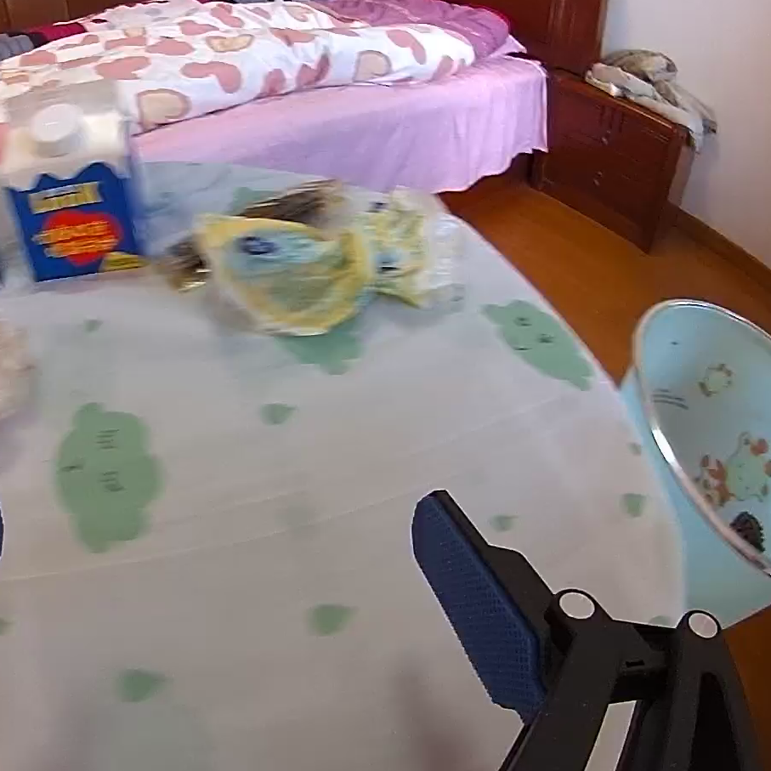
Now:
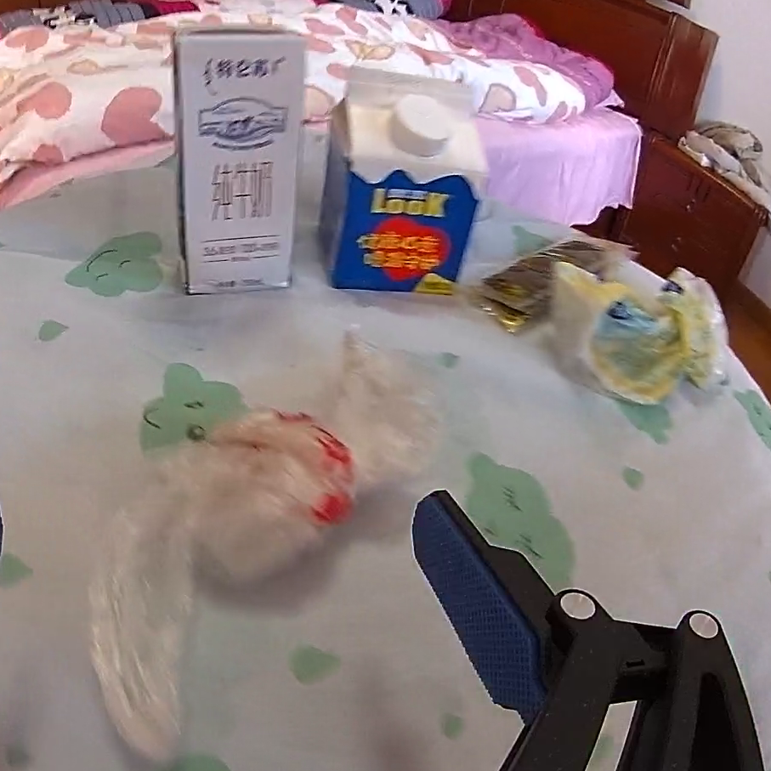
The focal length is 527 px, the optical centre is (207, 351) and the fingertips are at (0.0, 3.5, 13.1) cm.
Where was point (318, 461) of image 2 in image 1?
out of view
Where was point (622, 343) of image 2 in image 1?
[277, 278]
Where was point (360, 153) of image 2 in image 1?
[10, 169]
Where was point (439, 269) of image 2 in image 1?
[119, 247]
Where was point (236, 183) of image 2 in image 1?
out of view
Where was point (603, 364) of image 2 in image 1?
[259, 302]
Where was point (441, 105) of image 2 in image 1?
[77, 107]
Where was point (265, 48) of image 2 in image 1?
out of view
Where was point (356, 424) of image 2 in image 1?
out of view
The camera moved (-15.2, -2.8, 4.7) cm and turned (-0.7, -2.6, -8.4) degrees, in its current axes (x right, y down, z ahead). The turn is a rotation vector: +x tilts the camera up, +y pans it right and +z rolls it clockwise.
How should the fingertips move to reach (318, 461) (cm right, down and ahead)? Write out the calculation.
Match in image 1: out of view, so can't triangulate
Depth by eye ≈ 14.6 cm
Right of the camera = (x − centre x) × depth / focal length = (318 − 207) × 14.6 / 527 = 3.1 cm
Down from the camera = (y − centre y) × depth / focal length = (461 − 351) × 14.6 / 527 = 3.0 cm
From the fingertips = (right, down, depth) − fingertips = (3.1, 3.0, 14.6) − (0.0, 3.5, 13.1) = (3.1, -0.5, 1.5) cm
Would the fingertips close on that exact spot? no
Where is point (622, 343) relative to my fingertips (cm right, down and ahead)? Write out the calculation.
Match in image 1: (277, 278)
Lens distortion: too large to triangulate
Depth by eye ≈ 18.8 cm
Right of the camera ≈ 19.3 cm
Down from the camera ≈ -0.4 cm
From the fingertips = (right, down, depth) − fingertips = (19.3, -0.4, 18.8) − (0.0, 3.5, 13.1) = (19.3, -3.9, 5.7) cm
Would the fingertips close on that exact spot? no
